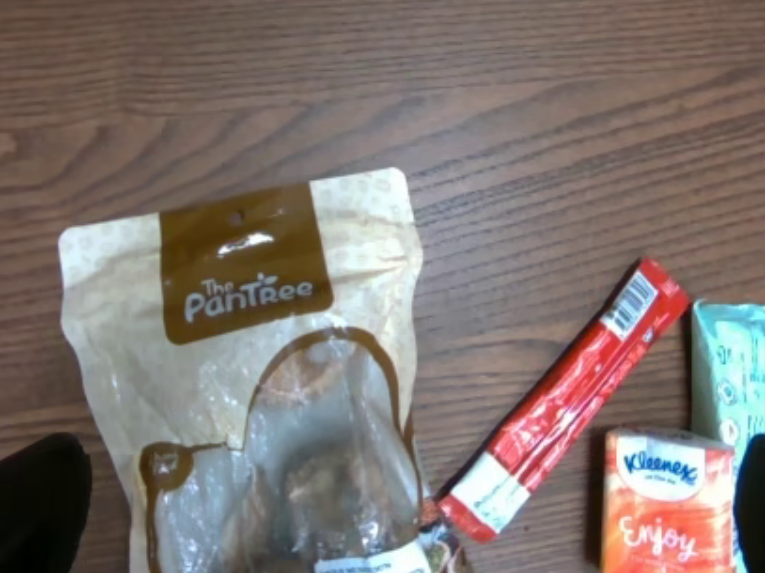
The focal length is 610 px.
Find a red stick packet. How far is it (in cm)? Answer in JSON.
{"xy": [538, 433], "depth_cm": 28.7}
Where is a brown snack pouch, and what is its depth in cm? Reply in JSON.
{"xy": [241, 333], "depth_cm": 25.2}
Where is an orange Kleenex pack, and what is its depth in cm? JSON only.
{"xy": [668, 498], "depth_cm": 26.7}
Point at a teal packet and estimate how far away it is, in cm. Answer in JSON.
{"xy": [764, 372], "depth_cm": 29.4}
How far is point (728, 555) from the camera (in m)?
0.257
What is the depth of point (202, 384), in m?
0.251
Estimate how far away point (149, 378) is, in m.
0.252
